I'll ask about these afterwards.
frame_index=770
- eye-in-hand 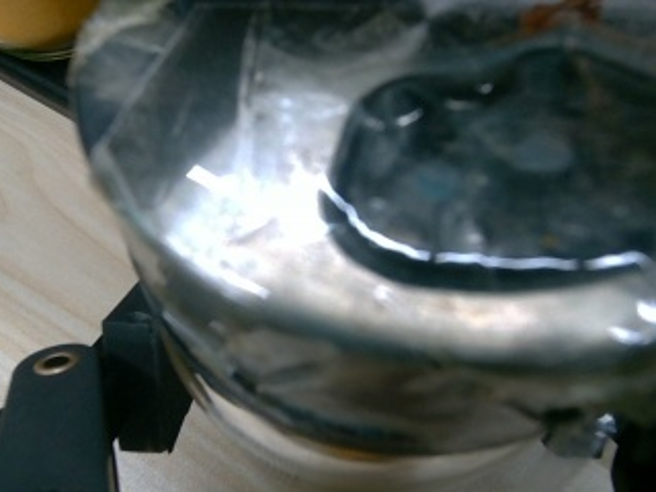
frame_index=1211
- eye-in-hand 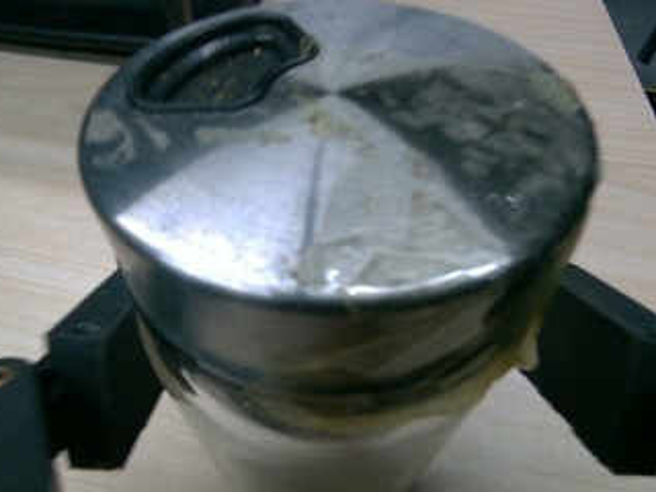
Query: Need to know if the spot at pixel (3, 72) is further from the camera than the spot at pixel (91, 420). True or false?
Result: True
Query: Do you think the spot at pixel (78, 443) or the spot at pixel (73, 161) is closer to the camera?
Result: Looks like the spot at pixel (78, 443).
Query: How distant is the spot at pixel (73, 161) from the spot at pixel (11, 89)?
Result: Looks like 8.6cm.
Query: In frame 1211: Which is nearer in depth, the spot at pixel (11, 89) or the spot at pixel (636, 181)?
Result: The spot at pixel (636, 181).
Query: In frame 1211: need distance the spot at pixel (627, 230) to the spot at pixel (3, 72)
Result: Around 33.4cm, point to point.
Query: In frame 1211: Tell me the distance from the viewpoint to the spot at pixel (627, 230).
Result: Close to 18.5cm.
